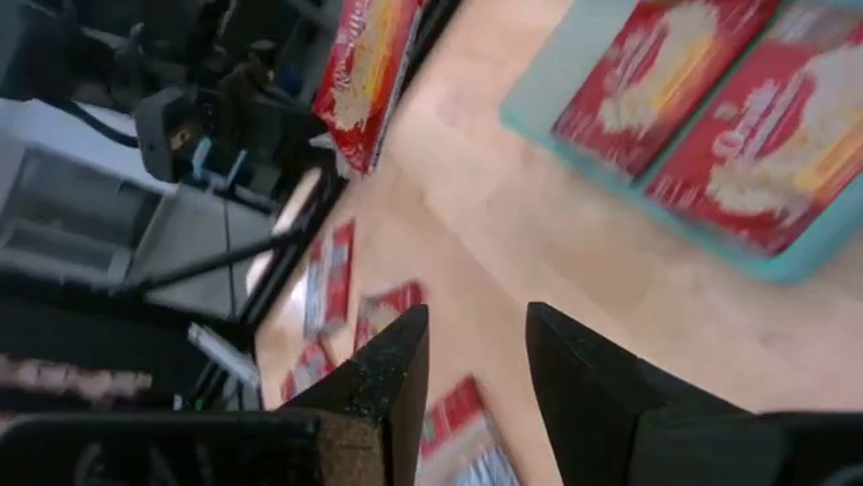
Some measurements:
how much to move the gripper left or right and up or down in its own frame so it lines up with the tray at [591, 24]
5 inches to the right and 4 inches up
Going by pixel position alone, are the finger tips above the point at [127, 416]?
yes
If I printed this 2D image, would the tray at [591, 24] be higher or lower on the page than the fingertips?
higher
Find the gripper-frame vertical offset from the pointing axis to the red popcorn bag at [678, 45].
3 inches up
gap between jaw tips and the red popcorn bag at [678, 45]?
13 inches
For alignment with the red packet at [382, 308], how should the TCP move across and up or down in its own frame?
3 inches to the left and 7 inches down
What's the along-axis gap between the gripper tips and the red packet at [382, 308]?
14 inches
